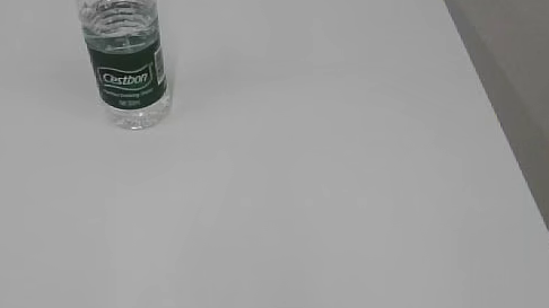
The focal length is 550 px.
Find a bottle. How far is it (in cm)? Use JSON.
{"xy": [125, 58], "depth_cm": 40.0}
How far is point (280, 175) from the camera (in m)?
0.432
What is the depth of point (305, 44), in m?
0.534
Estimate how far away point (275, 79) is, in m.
0.503
